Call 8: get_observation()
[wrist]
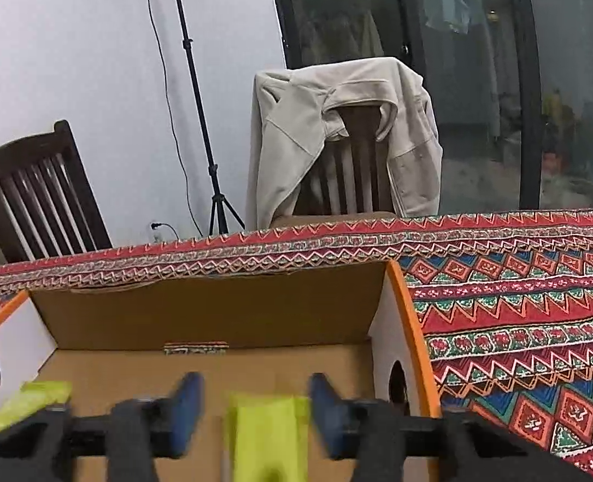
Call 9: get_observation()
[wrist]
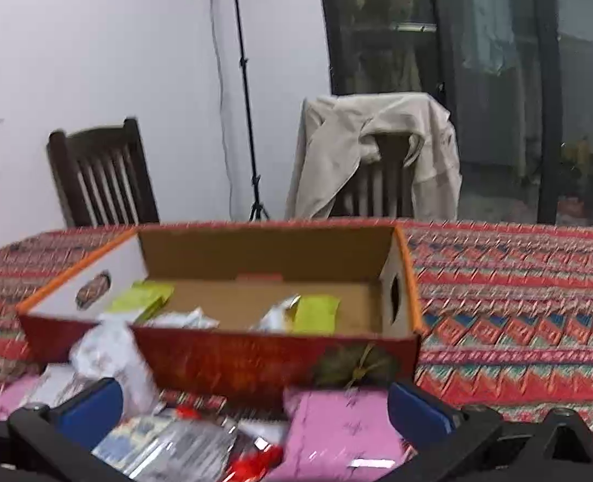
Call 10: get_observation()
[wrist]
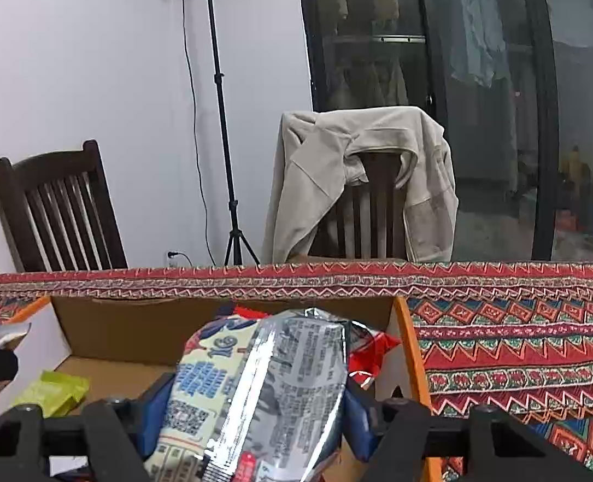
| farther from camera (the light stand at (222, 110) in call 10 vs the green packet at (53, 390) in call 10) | The light stand. |
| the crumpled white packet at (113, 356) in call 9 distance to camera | 8.7in. |
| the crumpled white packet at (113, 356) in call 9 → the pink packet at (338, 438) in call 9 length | 5.5in. |
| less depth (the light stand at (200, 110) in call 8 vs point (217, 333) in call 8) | Point (217, 333) in call 8. |
